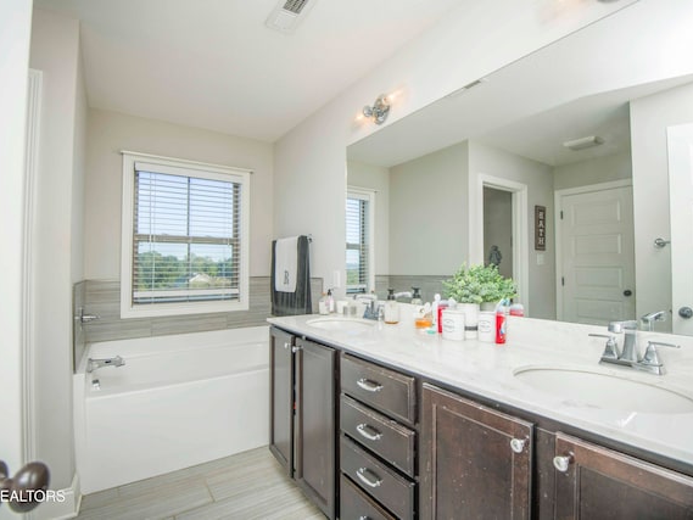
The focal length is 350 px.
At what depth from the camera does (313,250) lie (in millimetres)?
2899

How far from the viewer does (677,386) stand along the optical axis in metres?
0.93

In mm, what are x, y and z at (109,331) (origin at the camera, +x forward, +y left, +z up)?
(2820, 1916, -580)

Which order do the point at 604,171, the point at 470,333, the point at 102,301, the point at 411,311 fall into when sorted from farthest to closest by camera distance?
the point at 102,301, the point at 411,311, the point at 470,333, the point at 604,171

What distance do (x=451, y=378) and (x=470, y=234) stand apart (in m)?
0.91

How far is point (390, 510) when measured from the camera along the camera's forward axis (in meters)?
1.24

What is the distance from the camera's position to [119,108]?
2822 millimetres

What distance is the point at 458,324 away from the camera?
5.05 feet

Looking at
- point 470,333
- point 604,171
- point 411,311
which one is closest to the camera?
point 604,171

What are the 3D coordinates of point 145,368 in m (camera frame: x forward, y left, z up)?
(2.85, 1.64, -0.88)

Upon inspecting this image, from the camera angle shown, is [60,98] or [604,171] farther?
[60,98]

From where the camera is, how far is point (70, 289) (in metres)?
1.83

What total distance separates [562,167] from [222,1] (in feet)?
5.68

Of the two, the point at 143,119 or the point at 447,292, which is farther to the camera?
the point at 143,119

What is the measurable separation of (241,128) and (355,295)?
1939 mm

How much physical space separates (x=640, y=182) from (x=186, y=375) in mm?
3197

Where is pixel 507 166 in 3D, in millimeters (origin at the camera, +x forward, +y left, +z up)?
(1606, -733, 428)

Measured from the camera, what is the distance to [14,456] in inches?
17.7

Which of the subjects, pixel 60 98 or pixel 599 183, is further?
pixel 60 98

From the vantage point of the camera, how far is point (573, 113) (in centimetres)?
135

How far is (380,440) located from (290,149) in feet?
8.85

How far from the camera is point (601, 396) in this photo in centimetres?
108

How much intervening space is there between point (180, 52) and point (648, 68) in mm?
2281
